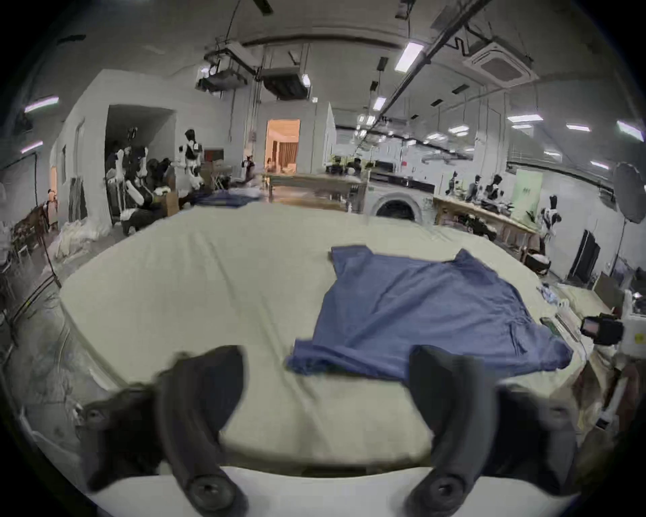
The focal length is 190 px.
Where along the depth axis is pixel (183, 333), counting from the camera, in m?
0.240

Less than 2 meters from the camera: is that where pixel (268, 227) is? Return a boolean.
True

please estimate depth for pixel (249, 139)
Report lengths in m.
5.032

I need to know which of pixel (446, 288) and pixel (491, 232) is farther from the camera.
pixel (491, 232)

